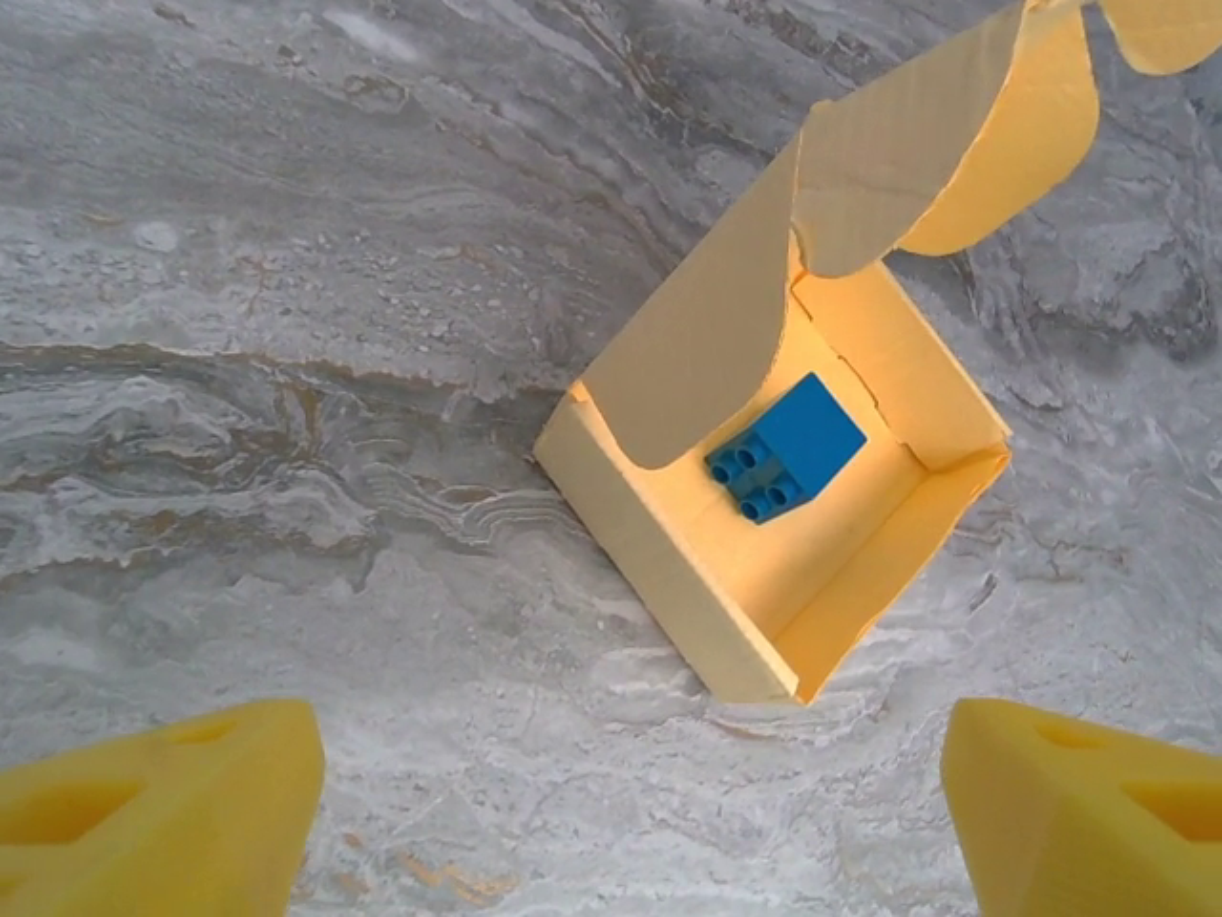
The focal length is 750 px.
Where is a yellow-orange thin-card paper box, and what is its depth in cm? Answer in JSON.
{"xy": [923, 161], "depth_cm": 9.8}
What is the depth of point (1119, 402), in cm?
41.0
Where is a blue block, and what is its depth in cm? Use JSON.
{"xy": [787, 457], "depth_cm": 24.4}
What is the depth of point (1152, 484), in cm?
39.7
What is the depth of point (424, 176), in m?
0.259
